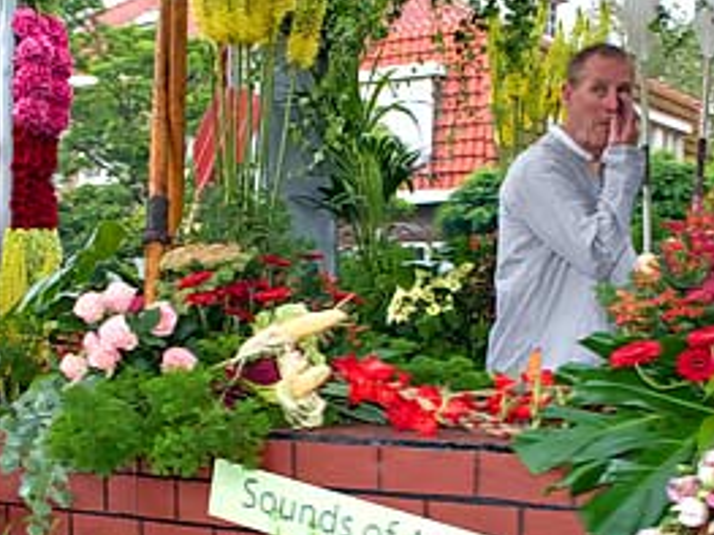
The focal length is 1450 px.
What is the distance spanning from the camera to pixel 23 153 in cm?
619

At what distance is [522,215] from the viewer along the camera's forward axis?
378 cm

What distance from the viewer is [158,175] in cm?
365

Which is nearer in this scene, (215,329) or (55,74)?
(215,329)

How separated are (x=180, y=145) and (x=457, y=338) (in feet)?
6.45

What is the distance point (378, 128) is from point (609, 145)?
6.84 ft

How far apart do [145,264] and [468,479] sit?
44.9 inches

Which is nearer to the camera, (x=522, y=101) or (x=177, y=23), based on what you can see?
(x=177, y=23)

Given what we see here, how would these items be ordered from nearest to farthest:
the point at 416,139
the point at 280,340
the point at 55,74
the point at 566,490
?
the point at 566,490
the point at 280,340
the point at 55,74
the point at 416,139

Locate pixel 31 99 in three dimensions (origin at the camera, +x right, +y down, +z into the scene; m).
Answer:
(-1.34, -0.69, 6.12)

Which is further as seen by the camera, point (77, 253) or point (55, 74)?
point (55, 74)

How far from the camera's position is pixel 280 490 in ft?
10.2

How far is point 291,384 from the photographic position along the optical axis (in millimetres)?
3172

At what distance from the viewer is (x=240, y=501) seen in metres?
3.17

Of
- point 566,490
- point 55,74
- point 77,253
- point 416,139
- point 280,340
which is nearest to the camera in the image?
point 566,490

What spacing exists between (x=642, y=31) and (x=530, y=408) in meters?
2.45

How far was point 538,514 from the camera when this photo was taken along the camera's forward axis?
2754mm

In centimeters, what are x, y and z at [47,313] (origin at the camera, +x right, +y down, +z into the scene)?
(-80, 12, 379)

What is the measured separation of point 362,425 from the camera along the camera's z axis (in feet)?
10.5

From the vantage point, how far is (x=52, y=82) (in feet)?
20.2

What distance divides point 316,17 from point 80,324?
117cm

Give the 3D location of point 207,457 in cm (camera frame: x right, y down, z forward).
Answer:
(-32, 41, 316)

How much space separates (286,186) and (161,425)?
2260 mm
